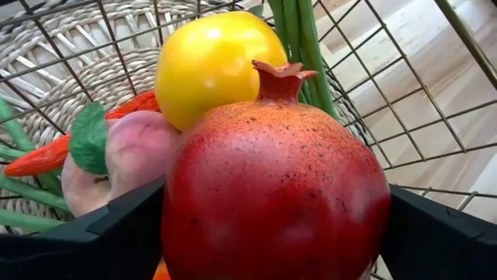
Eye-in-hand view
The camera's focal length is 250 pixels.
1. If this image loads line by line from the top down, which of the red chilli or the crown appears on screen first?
The crown.
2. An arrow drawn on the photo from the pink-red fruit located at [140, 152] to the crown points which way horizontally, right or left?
Right.
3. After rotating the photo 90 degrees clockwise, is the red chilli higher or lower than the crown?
Higher.
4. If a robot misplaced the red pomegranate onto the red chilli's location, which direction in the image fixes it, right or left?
Right.
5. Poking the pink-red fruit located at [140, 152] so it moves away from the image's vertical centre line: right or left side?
Right.
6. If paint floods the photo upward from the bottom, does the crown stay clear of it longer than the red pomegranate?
Yes.
